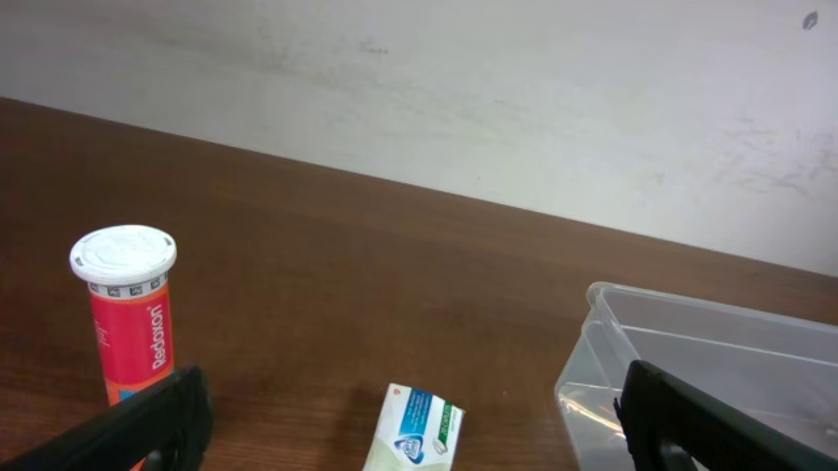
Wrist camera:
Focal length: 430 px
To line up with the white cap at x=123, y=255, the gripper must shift left.
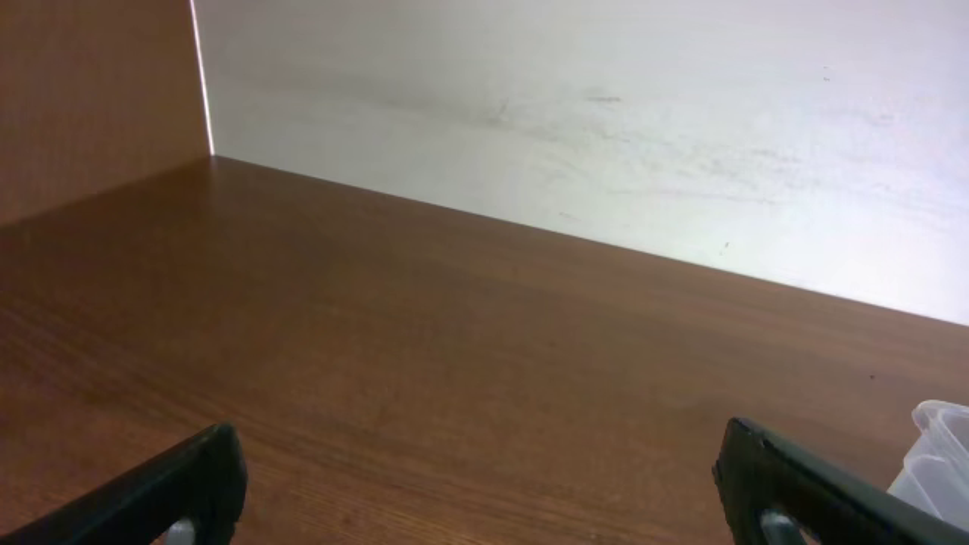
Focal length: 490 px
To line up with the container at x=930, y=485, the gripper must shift right.
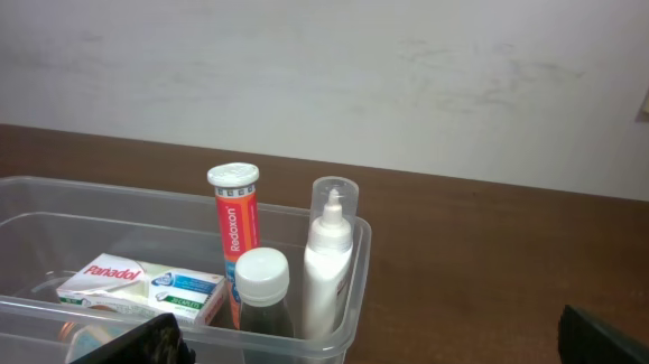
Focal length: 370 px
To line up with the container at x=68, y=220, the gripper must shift left.
